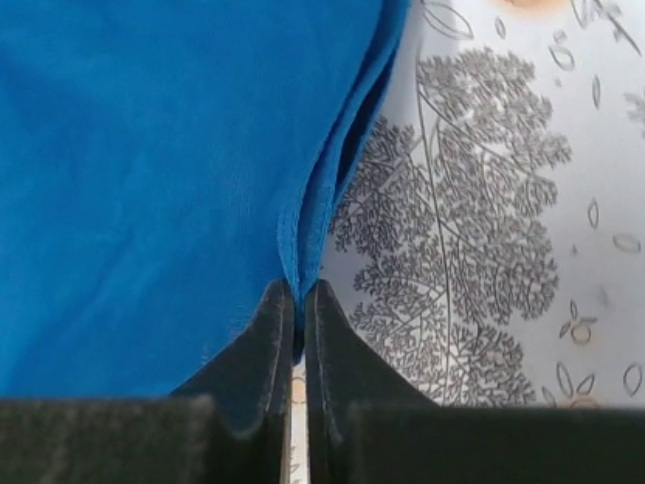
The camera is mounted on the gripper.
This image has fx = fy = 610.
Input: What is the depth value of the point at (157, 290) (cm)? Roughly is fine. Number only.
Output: 25
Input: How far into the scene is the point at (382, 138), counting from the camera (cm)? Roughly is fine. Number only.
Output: 21
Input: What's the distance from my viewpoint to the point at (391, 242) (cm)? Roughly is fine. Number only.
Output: 21
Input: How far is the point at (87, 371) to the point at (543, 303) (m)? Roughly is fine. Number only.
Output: 0.19
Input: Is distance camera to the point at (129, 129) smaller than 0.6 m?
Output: Yes
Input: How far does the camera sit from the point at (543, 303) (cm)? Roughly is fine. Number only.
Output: 19
